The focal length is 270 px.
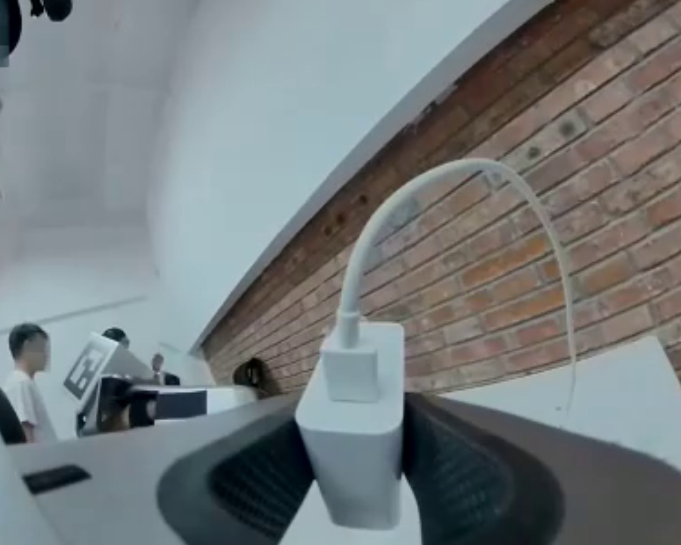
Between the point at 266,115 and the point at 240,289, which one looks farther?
the point at 240,289

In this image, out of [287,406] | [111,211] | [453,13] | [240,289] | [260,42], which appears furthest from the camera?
[111,211]

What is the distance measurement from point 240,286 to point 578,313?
1.31 meters

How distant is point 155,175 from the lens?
7.430ft

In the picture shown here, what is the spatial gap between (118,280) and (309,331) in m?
2.57

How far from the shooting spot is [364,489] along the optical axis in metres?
0.09

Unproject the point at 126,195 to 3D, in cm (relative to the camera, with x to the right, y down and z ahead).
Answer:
(-236.7, -82.1, 255.8)

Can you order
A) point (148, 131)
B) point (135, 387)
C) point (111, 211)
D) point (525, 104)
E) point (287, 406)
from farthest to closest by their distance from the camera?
point (111, 211), point (148, 131), point (525, 104), point (135, 387), point (287, 406)

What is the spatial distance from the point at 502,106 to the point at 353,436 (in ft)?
2.26

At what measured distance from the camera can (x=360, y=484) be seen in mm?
87

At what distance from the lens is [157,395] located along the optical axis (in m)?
0.17

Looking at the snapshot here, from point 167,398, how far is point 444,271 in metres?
0.65

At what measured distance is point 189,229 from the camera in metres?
1.65

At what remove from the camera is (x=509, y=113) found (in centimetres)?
48.6

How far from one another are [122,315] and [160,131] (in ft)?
5.90

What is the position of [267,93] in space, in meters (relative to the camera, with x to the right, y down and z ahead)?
(-0.259, -0.615, 0.834)

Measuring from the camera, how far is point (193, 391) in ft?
0.57

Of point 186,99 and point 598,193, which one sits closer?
point 598,193

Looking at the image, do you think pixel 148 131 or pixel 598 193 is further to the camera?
pixel 148 131

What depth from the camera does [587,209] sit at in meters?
0.42

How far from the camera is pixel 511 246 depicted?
1.810 feet

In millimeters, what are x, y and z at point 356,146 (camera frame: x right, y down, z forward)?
(38, -309, 631)

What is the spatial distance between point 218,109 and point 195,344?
1935 millimetres
